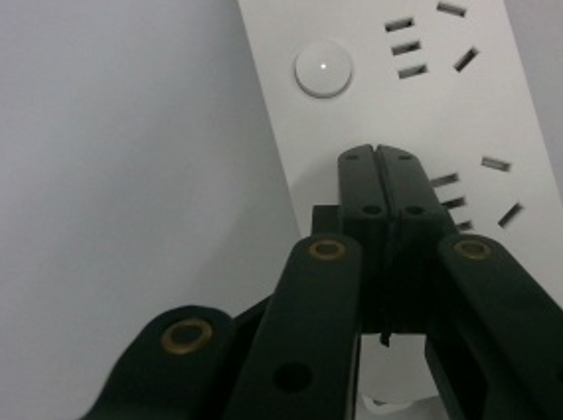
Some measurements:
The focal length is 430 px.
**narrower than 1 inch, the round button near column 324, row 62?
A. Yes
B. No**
A

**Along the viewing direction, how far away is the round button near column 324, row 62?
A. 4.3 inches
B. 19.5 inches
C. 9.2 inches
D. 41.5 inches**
A

